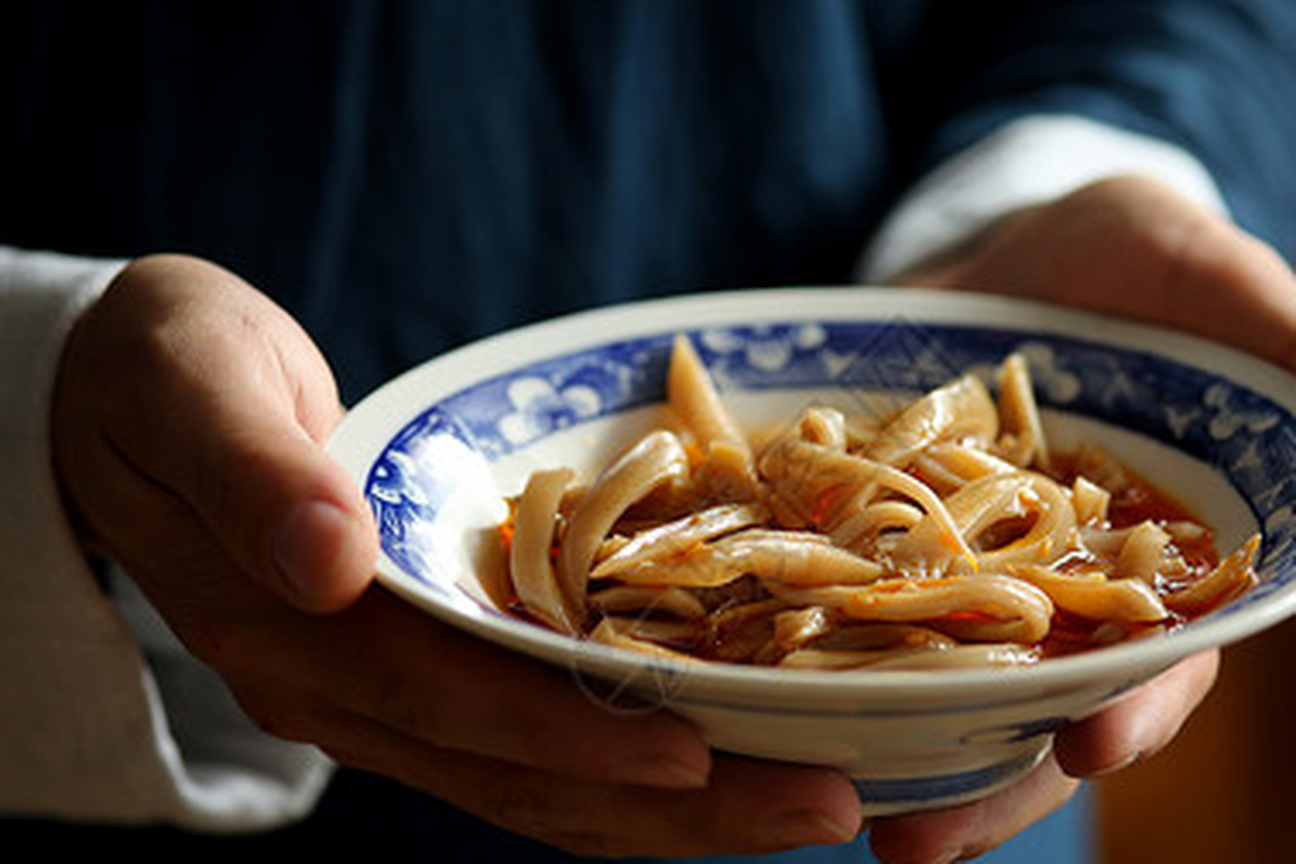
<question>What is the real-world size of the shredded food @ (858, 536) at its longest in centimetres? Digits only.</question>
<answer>14.7</answer>
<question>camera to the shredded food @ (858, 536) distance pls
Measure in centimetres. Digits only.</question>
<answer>46.5</answer>
